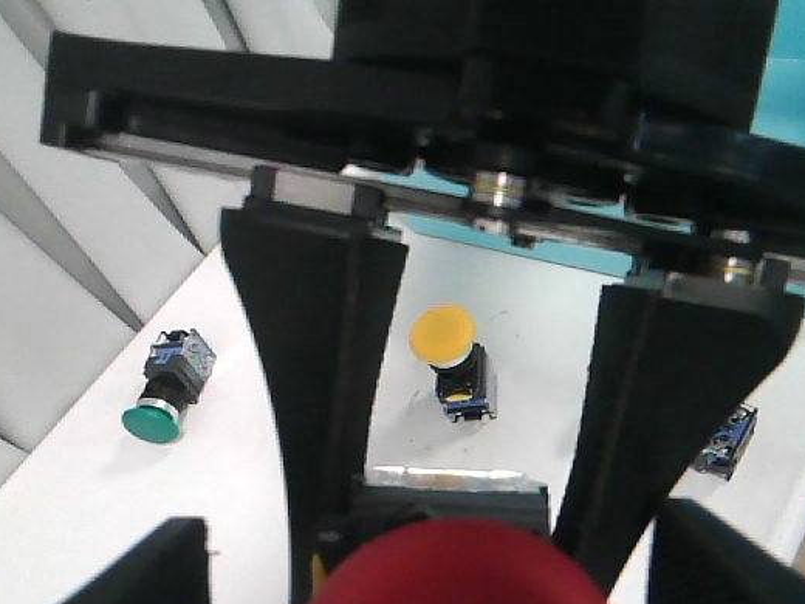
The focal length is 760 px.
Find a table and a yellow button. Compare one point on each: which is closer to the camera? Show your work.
Table: at (82, 513), depth ~ 50.4 cm
Yellow button: at (445, 335), depth ~ 41.1 cm
Comparison: 41.1 < 50.4
Closer: yellow button
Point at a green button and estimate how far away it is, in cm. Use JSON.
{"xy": [160, 406], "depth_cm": 49.3}
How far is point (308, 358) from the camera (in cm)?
11.3
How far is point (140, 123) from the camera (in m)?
0.12
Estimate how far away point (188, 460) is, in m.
0.51
